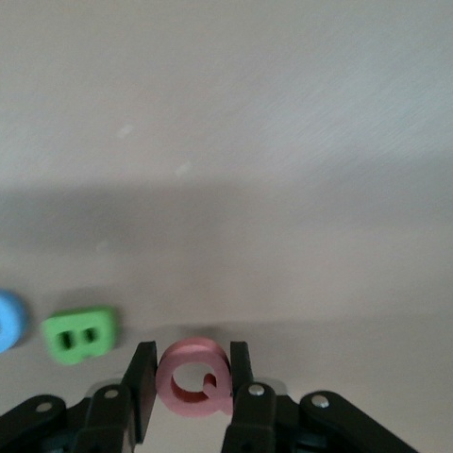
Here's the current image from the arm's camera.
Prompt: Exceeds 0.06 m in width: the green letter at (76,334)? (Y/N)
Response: N

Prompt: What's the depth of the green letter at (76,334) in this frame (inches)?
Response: 6.7 in

